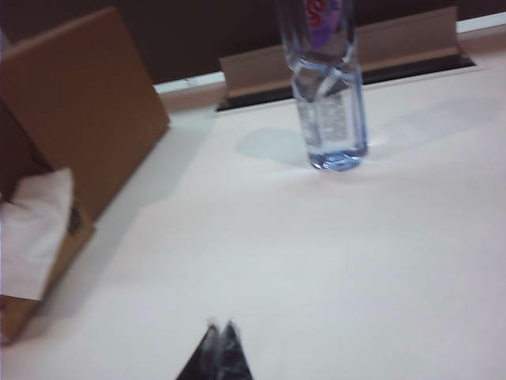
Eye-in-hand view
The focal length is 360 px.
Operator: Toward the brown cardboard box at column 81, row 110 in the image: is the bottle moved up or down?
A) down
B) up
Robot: A
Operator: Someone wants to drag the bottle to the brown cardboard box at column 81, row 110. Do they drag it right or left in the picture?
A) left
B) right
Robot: A
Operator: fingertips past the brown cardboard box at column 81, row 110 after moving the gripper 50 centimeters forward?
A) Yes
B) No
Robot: A
